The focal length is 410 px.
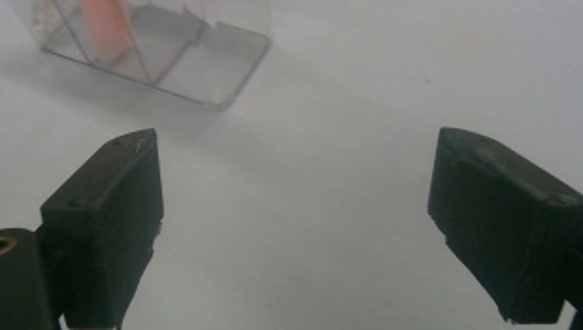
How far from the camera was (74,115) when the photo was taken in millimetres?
200

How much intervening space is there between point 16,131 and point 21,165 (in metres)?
0.023

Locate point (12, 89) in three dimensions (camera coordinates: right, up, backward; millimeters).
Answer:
(-150, 41, -210)

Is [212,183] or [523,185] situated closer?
[523,185]

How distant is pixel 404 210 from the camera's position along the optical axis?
171mm

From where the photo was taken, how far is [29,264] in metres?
0.060

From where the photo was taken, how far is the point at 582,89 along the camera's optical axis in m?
0.205

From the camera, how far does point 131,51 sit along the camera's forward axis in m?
0.188

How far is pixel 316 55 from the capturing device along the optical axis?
0.221 metres

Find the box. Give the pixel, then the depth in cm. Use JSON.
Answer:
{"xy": [142, 17], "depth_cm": 16.5}

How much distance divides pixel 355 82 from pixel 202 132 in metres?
0.081

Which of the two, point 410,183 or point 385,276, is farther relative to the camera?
point 410,183

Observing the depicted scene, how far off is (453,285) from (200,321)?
0.093 m

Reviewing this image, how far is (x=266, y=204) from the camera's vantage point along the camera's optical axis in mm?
172

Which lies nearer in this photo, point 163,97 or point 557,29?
point 163,97

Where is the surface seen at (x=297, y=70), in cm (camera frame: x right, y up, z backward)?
(0.3, 4.9, -21.4)

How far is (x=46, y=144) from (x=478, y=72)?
0.217 meters

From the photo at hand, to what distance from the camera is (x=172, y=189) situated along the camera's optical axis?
0.177 metres
